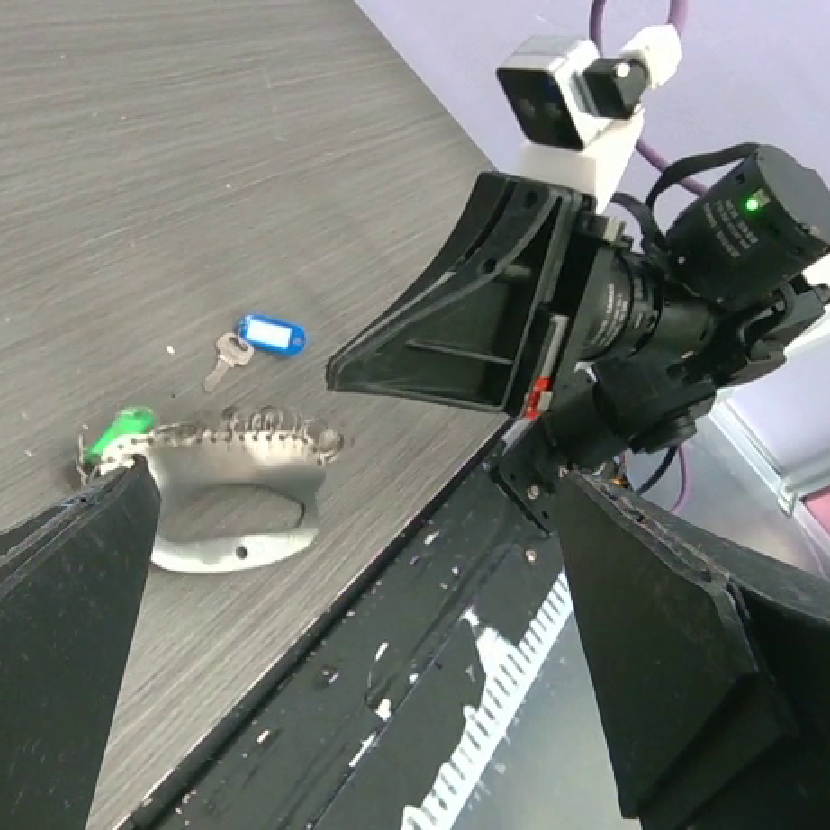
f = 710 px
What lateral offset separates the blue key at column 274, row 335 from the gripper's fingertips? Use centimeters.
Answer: Left by 6.6 centimeters
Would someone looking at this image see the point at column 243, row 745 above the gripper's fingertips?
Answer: No
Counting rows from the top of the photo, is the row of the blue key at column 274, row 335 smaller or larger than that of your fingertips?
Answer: Smaller
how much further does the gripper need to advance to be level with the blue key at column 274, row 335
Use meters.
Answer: 0.269 meters
